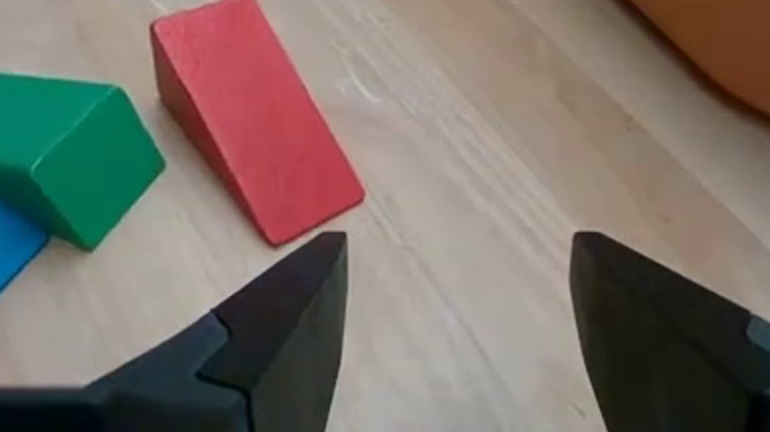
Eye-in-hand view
Suppose something hits the green block at (45, 139) on the side opposite the red block at (231, 89). Does the green block at (45, 139) move right or left in the image?

right

If you were moving the green block at (45, 139) instead, would you move it left or right, as the camera sees it, to put it dead centre?

right

